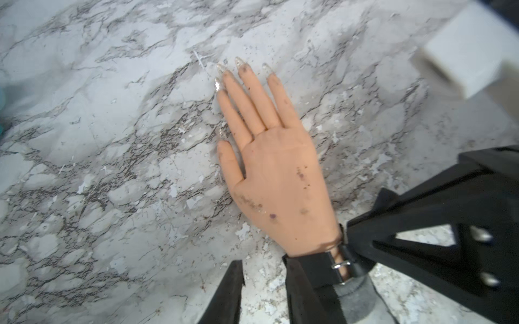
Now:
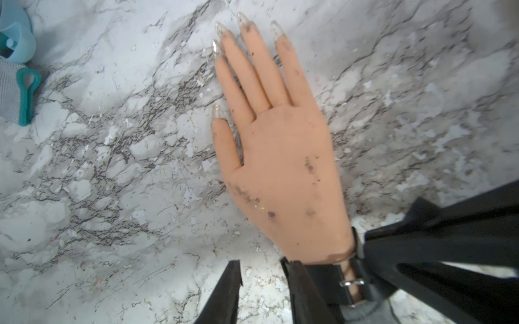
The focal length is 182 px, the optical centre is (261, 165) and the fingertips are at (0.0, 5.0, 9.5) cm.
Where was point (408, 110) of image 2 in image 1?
[349, 144]
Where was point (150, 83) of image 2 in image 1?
[132, 132]
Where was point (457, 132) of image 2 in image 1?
[384, 158]
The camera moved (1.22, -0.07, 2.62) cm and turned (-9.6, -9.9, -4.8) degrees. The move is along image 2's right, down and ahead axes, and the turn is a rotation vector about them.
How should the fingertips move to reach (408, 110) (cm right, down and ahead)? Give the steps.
In image 1: (349, 144)
Lens distortion: small
With the camera's turn undone = (349, 144) rotated by (9.6, 9.9, 4.8) degrees = (399, 118)
Disparity in x = 399 - 408 = -9 px, too small to triangulate
Depth by eye ~ 14.7 cm
Right of the camera ~ 11.8 cm
Down from the camera ~ -4.2 cm
Offset = (right, down, depth) - fingertips = (11.8, -4.2, 14.7) - (0.0, 5.0, 9.5) = (11.8, -9.2, 5.2) cm
Would closing now pinch that exact spot? no
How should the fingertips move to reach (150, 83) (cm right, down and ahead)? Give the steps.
In image 1: (132, 132)
Lens distortion: small
With the camera's turn undone = (132, 132) rotated by (9.6, 9.9, 4.8) degrees = (174, 95)
Disparity in x = 174 - 150 = 24 px
Pixels from centre = 174 - 261 = -87 px
Depth = (focal length * move right - pixels from centre * move ahead) / disparity = (182 * 1.22 - (-87) * 2.62) / 24 = (222.04 - (-227.94)) / 24 = 449.98 / 24 = 18.7 cm
Right of the camera ~ -11.4 cm
Down from the camera ~ -7.9 cm
Offset = (right, down, depth) - fingertips = (-11.4, -7.9, 18.7) - (0.0, 5.0, 9.5) = (-11.4, -12.9, 9.2) cm
Would closing now pinch that exact spot? no
